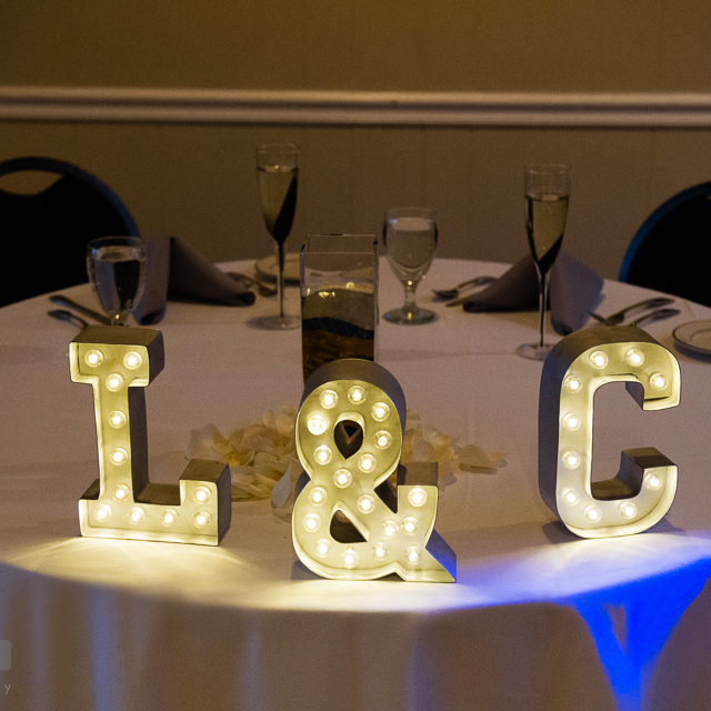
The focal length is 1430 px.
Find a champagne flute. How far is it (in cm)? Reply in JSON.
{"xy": [543, 234], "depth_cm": 168.8}
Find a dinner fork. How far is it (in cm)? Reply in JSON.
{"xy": [632, 308], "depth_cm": 185.1}
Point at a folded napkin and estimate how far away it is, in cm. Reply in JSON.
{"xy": [562, 292], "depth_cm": 183.6}
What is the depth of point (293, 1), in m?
2.725
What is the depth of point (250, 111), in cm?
279.8
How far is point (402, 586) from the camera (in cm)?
126.7
